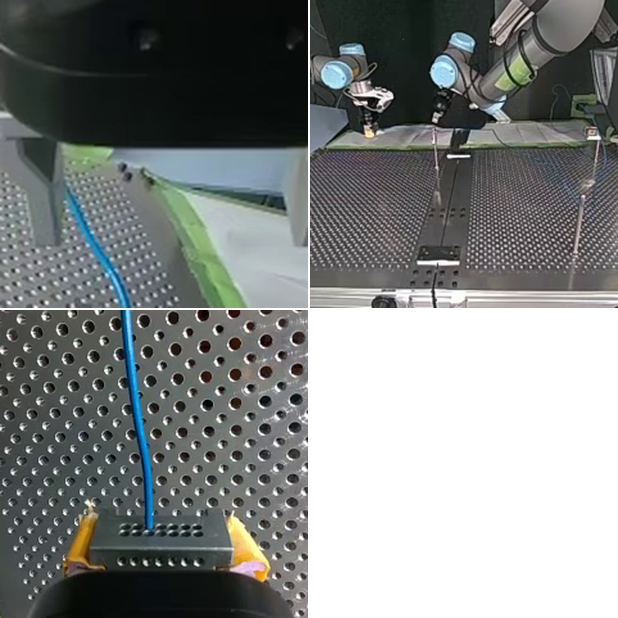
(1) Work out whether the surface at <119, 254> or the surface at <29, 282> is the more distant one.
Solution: the surface at <119, 254>
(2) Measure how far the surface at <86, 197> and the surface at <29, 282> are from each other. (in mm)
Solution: about 210 millimeters
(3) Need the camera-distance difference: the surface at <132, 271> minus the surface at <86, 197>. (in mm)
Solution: about -130 millimeters
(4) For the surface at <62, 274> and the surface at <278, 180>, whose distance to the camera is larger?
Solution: the surface at <278, 180>
